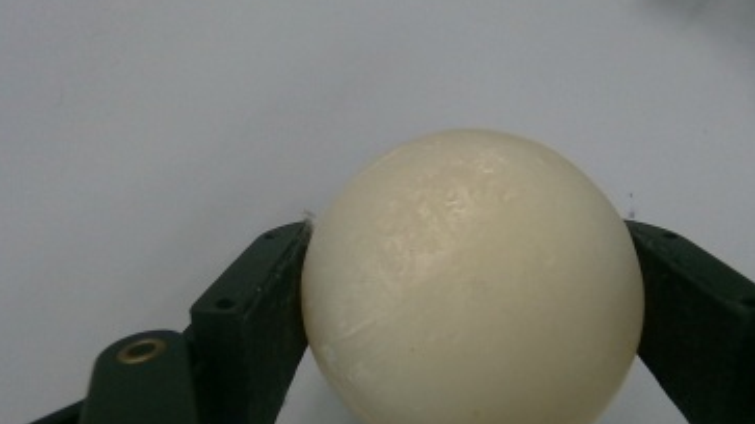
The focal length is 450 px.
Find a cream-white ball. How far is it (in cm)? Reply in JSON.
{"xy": [471, 281], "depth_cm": 7.2}
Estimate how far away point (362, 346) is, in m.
0.073
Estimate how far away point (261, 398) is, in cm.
7.2
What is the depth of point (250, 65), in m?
0.187
